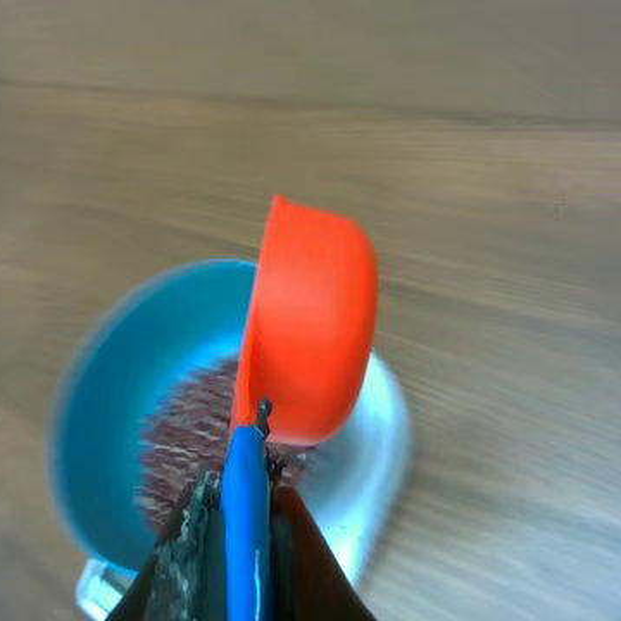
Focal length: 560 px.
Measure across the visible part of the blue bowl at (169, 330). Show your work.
Actual size ≈ 15.8 cm
Edges: (74, 537), (195, 262)
Apparent size = √((195 − 74)² + (537 − 262)²) = 300 px
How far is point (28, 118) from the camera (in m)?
0.786
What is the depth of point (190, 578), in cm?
6.2
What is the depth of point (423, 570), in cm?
29.3
